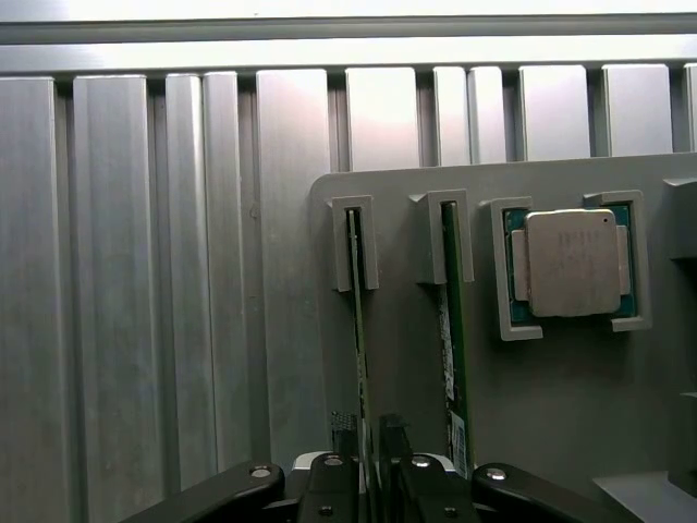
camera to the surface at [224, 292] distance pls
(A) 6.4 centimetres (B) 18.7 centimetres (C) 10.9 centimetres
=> (B)
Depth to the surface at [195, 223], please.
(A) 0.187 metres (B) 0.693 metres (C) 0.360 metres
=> (A)
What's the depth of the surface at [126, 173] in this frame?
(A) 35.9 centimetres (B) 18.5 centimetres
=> (B)
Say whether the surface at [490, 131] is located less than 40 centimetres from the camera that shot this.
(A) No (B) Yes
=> (B)
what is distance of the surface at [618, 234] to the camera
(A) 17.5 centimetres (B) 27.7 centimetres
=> (A)
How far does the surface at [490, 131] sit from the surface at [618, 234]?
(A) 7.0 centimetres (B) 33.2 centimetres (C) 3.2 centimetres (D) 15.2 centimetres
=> (A)
